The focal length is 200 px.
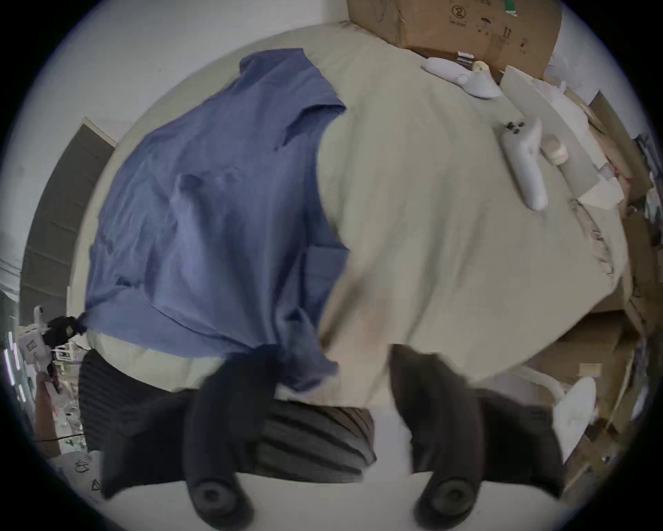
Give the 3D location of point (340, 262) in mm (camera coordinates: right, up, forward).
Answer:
(7, 3, 148)

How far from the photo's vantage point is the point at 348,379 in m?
0.132

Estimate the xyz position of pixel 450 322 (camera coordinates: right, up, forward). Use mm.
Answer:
(91, -43, 128)

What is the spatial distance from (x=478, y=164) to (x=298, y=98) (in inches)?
9.00

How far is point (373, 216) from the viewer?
0.152m

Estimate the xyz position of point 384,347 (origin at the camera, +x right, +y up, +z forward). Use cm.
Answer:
(3.9, -6.0, 13.3)

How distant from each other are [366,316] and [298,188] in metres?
0.117

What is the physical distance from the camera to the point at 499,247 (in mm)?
131

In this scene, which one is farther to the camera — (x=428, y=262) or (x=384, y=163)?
(x=384, y=163)

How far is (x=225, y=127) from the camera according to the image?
18.5 cm

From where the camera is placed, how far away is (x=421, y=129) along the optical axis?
16.5 cm

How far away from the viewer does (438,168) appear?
153mm

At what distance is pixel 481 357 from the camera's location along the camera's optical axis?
0.120m

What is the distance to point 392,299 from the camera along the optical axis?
13.8cm

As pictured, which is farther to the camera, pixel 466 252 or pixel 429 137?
pixel 429 137

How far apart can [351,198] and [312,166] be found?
50 millimetres

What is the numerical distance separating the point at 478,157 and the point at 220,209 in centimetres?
27.0

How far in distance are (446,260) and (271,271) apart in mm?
135

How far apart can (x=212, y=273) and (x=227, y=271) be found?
14 mm

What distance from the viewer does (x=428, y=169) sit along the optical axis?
6.08 inches
